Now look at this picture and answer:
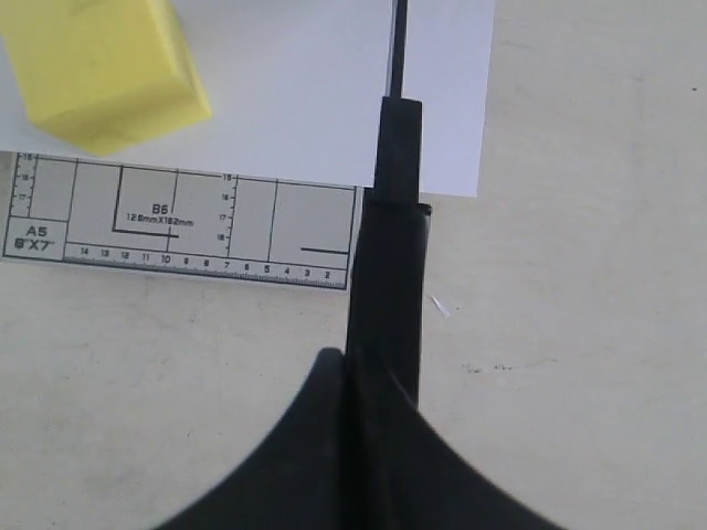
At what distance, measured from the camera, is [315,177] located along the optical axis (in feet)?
0.889

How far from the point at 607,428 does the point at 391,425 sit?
0.849 ft

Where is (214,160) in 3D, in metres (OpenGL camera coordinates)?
(-0.068, 0.041, -0.273)

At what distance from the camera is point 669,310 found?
0.980 feet

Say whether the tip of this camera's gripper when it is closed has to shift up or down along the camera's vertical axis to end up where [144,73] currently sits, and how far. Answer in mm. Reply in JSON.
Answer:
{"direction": "up", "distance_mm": 98}

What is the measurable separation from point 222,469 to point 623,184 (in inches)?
10.64

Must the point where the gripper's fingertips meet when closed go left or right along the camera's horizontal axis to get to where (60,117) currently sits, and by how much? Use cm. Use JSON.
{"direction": "left", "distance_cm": 11.4}

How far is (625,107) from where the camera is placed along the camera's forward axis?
306 millimetres

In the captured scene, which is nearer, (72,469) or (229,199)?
(229,199)

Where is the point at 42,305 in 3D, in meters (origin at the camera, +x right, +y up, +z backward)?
(-0.173, -0.035, -0.308)

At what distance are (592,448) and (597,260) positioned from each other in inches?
4.00

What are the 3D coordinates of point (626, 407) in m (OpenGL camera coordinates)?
(0.148, -0.089, -0.296)

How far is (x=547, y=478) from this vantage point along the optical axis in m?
0.295

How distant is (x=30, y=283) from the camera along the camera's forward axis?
0.309 metres

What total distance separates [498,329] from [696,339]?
106mm

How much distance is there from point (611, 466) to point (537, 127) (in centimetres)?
18.8

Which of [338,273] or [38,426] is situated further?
[38,426]

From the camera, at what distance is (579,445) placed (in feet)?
0.969

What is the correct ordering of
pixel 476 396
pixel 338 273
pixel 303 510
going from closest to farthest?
1. pixel 303 510
2. pixel 338 273
3. pixel 476 396

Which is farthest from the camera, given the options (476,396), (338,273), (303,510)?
(476,396)

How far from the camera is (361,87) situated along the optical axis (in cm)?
27.3

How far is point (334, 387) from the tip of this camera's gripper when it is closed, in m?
0.024

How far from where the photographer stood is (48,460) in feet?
0.990

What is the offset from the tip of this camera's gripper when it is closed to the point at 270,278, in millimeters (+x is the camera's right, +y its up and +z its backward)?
(-40, 14, -148)

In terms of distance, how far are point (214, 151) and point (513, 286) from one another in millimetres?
175

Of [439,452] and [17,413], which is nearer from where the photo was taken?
[439,452]

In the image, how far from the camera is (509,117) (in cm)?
30.8
